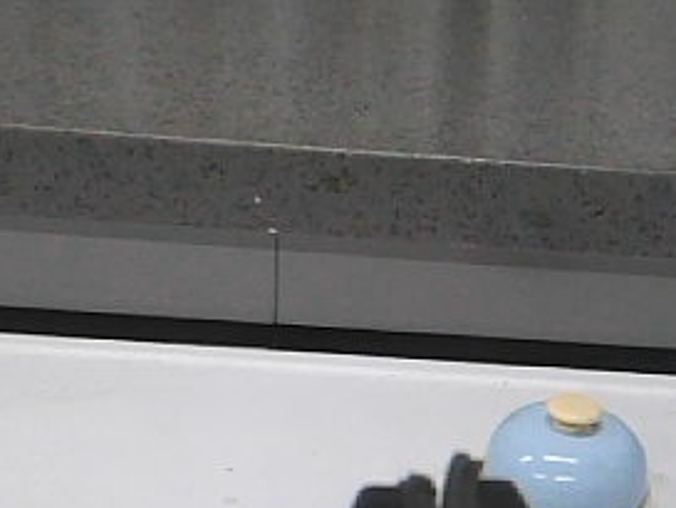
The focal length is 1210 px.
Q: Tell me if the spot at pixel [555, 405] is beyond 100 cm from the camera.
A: nope
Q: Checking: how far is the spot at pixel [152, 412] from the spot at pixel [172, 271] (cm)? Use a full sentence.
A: As the crow flies, the spot at pixel [152, 412] to the spot at pixel [172, 271] is 7.4 cm.
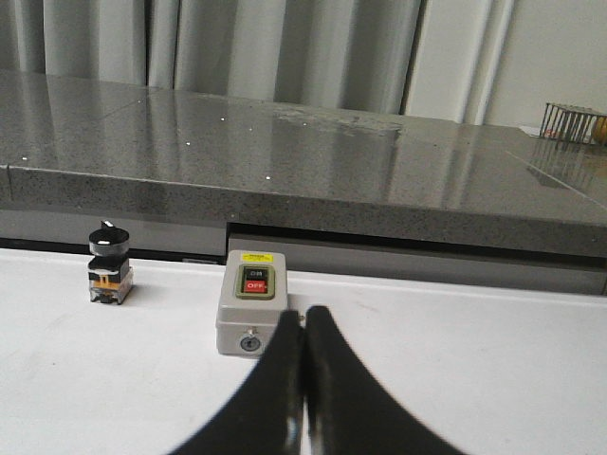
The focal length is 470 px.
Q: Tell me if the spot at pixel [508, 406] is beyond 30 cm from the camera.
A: yep
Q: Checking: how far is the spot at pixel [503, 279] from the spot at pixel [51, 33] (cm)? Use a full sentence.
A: As the crow flies, the spot at pixel [503, 279] to the spot at pixel [51, 33] is 100.9 cm.
